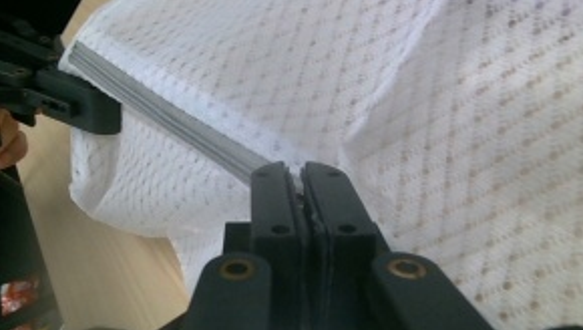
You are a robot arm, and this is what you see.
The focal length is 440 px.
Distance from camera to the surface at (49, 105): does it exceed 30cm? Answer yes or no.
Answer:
no
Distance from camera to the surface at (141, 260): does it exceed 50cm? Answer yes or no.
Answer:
no
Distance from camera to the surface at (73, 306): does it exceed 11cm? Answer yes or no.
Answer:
yes
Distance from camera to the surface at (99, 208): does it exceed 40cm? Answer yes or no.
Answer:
no
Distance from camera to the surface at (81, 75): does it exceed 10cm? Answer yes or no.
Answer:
yes
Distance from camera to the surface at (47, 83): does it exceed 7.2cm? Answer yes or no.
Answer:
yes
